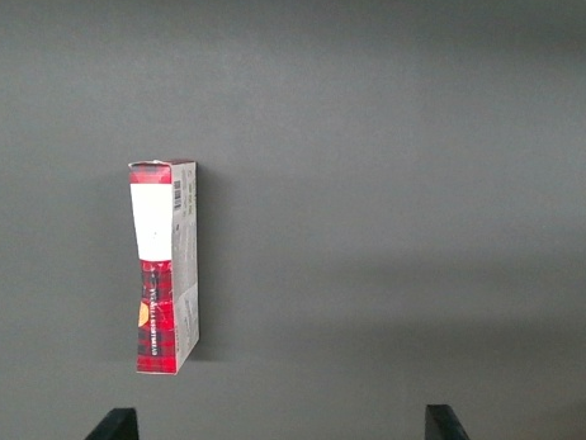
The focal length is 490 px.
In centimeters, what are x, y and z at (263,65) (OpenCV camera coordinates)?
(-3.0, -15.8, 51.7)

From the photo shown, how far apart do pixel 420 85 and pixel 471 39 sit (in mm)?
67

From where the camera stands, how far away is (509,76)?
0.508 meters

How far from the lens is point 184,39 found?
20.32 inches

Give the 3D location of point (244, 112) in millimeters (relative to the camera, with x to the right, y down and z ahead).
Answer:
(-50, -111, 523)

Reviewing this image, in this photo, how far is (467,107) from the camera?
1.685 ft

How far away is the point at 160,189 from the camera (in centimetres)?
43.8

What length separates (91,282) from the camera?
1.812ft

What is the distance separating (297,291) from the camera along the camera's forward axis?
0.547 meters

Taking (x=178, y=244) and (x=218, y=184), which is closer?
(x=178, y=244)

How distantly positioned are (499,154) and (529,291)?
0.158m

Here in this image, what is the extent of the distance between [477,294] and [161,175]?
0.358 meters

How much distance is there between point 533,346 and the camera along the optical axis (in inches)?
21.47

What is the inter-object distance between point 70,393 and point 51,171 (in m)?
0.256

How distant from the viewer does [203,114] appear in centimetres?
52.4

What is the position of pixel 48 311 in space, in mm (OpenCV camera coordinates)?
(-274, 103, 558)

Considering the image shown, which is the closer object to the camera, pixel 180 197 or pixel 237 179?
pixel 180 197

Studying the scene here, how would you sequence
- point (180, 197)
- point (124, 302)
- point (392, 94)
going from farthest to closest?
point (124, 302) → point (392, 94) → point (180, 197)

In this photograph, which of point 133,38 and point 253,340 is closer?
point 133,38

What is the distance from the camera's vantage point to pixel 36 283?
0.554 m

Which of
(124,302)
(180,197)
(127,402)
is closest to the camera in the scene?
(180,197)

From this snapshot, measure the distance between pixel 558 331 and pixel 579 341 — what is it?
0.028m

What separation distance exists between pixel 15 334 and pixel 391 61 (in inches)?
20.08
